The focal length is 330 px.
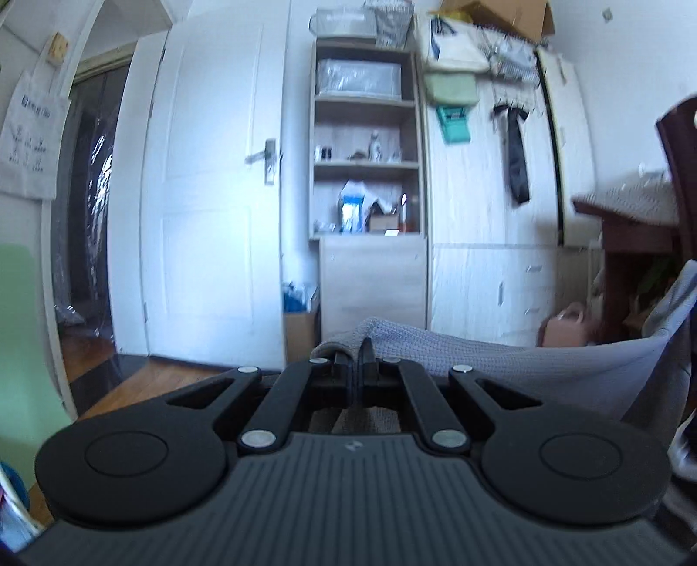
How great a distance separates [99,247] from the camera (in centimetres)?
169.9

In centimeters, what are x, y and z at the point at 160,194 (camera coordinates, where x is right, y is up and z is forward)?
(-99.2, 42.8, 141.8)

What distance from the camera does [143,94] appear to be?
54.20 inches

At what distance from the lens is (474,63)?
1.246m

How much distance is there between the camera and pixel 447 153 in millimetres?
1370

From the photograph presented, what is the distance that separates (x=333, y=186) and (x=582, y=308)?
1376mm

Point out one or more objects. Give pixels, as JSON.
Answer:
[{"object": "grey garment", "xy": [501, 365]}]

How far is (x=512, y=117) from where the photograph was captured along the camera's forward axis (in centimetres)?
134.0

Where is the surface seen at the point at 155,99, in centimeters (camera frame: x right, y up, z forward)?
(-111.6, 100.3, 136.3)

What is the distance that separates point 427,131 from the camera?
1351 mm

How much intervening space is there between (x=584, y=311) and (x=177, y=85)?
244.2 centimetres

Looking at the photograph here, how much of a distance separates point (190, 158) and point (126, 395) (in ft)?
3.793

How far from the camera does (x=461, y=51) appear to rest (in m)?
1.237

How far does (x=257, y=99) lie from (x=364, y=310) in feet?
3.764

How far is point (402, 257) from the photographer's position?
4.619 feet
